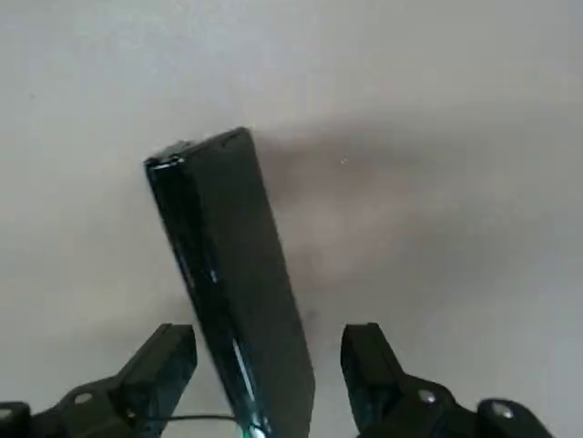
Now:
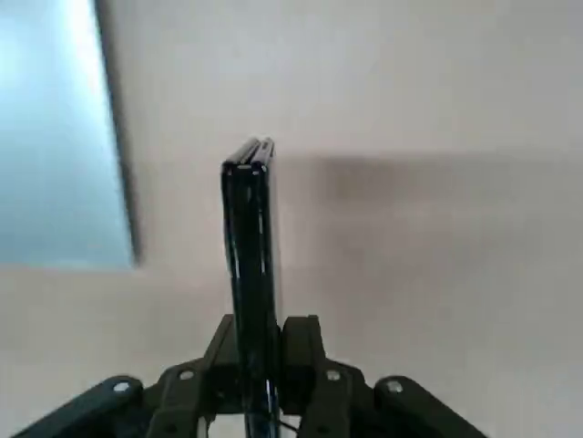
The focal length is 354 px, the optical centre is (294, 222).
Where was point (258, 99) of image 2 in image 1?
out of view
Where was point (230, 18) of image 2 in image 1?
out of view
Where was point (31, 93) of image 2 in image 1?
out of view
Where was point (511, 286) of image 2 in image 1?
[347, 106]
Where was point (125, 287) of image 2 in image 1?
out of view
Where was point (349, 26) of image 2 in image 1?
out of view
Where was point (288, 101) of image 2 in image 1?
out of view
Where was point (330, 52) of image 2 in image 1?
out of view
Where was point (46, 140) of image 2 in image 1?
out of view
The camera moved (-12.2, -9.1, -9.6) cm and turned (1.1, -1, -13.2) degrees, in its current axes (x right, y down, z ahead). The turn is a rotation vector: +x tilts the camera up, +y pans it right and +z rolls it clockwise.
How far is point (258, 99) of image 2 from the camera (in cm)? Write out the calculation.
Same point in image 1: out of view, so can't triangulate
Depth ≈ 23.1 cm
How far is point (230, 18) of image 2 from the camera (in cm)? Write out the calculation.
Same point in image 1: out of view, so can't triangulate
Depth ≈ 21.8 cm
